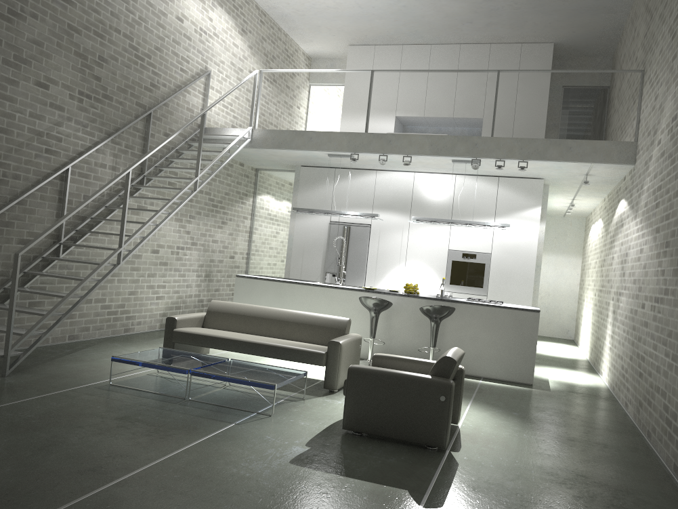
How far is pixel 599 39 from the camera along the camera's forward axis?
37.3ft

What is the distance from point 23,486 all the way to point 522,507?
2823 millimetres

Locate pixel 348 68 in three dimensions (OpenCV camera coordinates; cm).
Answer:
(20, -402, 1296)

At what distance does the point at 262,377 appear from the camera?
533 centimetres

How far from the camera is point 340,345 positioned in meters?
6.15

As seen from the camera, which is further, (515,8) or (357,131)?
(357,131)

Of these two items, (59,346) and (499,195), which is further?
(499,195)

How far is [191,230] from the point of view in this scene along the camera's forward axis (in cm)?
985

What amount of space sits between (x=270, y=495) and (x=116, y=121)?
6.00 meters

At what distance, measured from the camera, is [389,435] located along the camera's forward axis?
183 inches

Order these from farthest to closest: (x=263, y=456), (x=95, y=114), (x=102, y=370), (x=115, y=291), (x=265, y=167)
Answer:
(x=265, y=167), (x=115, y=291), (x=95, y=114), (x=102, y=370), (x=263, y=456)

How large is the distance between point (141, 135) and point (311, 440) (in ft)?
18.3

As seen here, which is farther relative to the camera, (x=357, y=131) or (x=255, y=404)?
(x=357, y=131)

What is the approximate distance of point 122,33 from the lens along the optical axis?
7827 mm

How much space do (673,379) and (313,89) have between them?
10977 millimetres

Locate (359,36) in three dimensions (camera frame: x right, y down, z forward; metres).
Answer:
(0.43, -4.51, 12.40)

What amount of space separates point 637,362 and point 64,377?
5816 millimetres

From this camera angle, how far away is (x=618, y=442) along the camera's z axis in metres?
5.38

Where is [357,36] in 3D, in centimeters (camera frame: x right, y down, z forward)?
(38, -451, 1242)

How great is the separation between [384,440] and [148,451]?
1.79 m

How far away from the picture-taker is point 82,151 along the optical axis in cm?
734

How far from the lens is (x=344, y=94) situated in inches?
510

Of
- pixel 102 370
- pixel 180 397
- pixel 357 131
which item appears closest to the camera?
pixel 180 397
